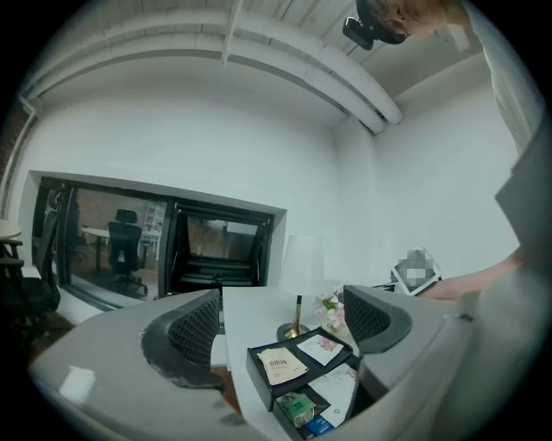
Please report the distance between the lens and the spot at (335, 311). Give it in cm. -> about 37 cm
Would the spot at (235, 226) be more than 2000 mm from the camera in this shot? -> no
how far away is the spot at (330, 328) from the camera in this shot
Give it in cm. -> about 39 cm
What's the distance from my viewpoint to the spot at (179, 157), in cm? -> about 74 cm
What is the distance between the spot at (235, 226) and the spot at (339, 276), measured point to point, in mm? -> about 1165 mm
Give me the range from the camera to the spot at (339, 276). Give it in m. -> about 1.10 m
